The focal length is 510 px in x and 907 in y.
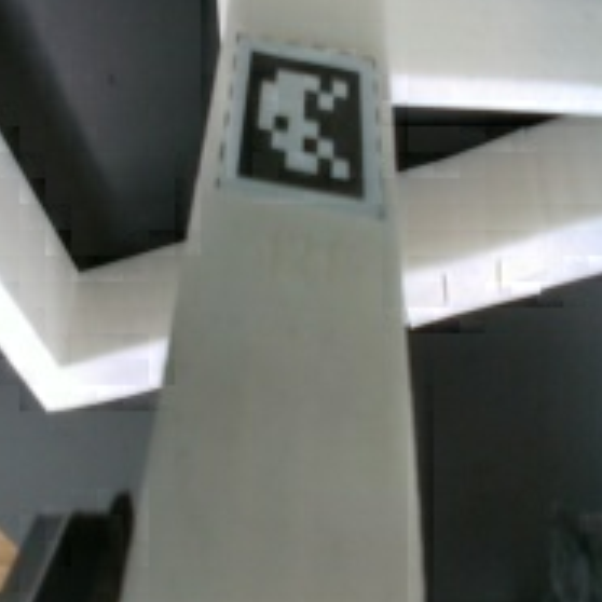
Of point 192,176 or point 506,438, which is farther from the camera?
point 506,438

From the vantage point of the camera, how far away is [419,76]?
0.162m

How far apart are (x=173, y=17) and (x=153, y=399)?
0.155 meters

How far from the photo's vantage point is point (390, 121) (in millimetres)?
87

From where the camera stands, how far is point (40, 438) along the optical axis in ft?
1.061

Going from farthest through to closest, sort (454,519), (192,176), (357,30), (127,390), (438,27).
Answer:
(454,519) > (127,390) > (192,176) > (438,27) > (357,30)

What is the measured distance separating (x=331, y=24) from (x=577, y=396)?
25.1 cm

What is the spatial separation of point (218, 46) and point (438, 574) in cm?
32.9

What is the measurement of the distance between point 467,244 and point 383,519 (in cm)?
14.7

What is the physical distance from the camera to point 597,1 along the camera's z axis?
0.169 m

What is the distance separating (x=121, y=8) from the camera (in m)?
0.177

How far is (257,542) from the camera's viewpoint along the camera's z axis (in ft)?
0.179

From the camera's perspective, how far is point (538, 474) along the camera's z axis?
13.23 inches

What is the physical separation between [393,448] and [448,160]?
6.28 inches

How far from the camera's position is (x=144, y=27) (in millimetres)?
181

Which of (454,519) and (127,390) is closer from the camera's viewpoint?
(127,390)

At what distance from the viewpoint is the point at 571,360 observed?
273mm

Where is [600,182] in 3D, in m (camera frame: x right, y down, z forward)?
(0.107, -0.024, 0.180)

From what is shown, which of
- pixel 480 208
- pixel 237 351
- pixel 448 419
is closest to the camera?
pixel 237 351

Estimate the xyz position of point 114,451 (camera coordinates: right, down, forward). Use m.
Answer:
(-0.119, 0.054, 0.330)

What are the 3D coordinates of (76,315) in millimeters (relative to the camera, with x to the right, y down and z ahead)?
(-103, 4, 237)

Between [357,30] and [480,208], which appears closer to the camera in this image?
[357,30]

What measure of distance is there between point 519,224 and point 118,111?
0.154 metres
